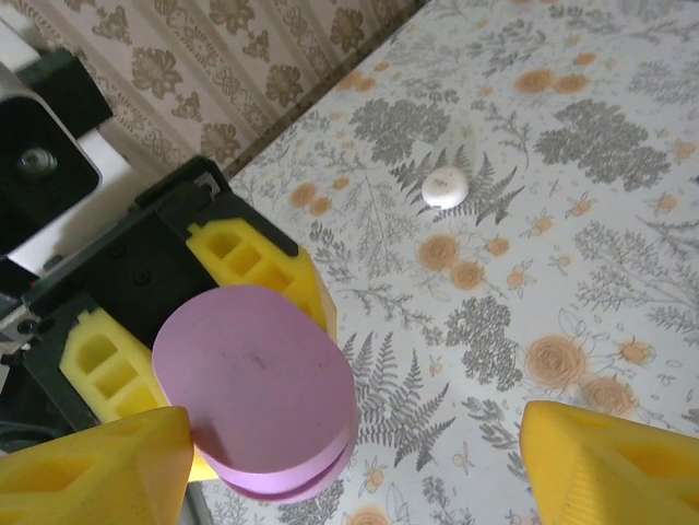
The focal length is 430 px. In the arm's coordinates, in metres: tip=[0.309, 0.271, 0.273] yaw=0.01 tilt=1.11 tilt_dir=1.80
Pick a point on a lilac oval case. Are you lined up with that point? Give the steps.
Lilac oval case: pixel (263, 383)
Where the gripper would land if it went straight down: (513, 519)
Offset right in the image ≈ -0.022 m
Offset up in the image ≈ 0.010 m
Image right, in the arm's axes = (cos(yaw), sin(yaw)) = (cos(0.01), sin(0.01)) = (1.000, 0.010)
Image up, in the arm's axes = (-sin(yaw), cos(yaw)) = (-0.010, 1.000)
Move = offset right × image right + offset up × image up = -0.022 × (1.000, 0.010) + 0.010 × (-0.010, 1.000) = (-0.022, 0.010) m
Goal = tip + move = (0.309, 0.271) + (-0.022, 0.010) = (0.287, 0.281) m
Length of the move = √((-0.022)² + 0.010²) = 0.024 m
Lined up (within 0.02 m)? 0.024 ≥ 0.02, so no
